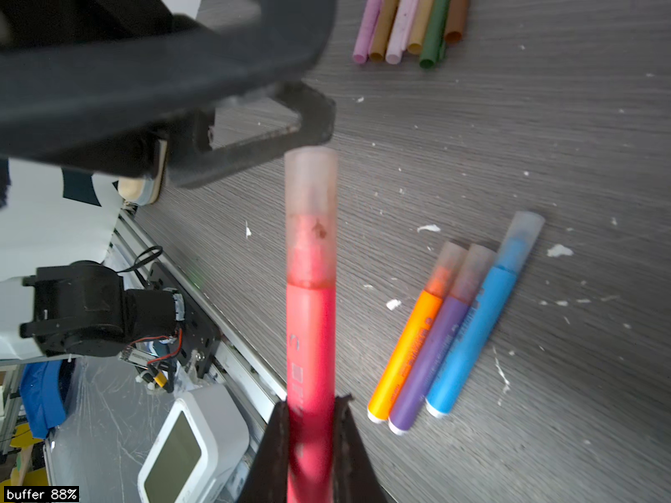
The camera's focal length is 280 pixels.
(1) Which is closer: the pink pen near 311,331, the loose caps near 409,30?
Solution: the pink pen
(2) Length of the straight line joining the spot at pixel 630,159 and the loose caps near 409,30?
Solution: 17.3 centimetres
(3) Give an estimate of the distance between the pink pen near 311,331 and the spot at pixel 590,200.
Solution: 18.6 centimetres
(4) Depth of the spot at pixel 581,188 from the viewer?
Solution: 17.8 centimetres
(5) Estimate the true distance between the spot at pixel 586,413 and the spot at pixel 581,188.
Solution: 11.7 centimetres
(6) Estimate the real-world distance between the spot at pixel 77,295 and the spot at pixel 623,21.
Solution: 45.8 centimetres
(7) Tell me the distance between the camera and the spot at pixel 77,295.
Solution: 25.8 centimetres
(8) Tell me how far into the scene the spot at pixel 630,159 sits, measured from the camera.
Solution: 16.9 centimetres
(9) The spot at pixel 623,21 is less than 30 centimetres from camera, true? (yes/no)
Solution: yes
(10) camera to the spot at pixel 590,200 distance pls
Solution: 17.5 centimetres
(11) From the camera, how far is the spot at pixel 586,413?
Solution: 16.3 centimetres
